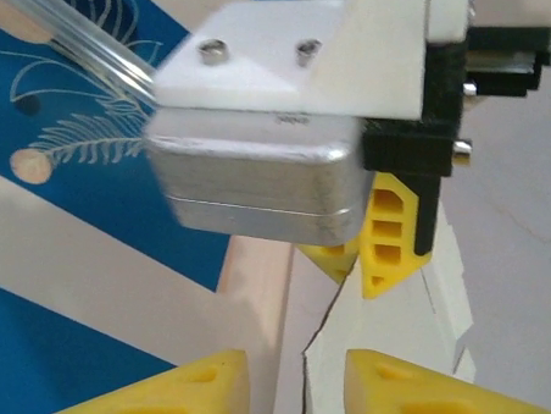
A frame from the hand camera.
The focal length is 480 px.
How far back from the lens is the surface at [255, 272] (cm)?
80.6 centimeters
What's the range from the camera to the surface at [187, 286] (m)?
0.705 meters
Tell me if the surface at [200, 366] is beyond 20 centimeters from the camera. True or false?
false
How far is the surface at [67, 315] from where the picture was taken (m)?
0.576 meters
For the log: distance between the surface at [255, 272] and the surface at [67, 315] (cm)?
31.4 centimeters
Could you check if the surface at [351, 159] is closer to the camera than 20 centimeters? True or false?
true
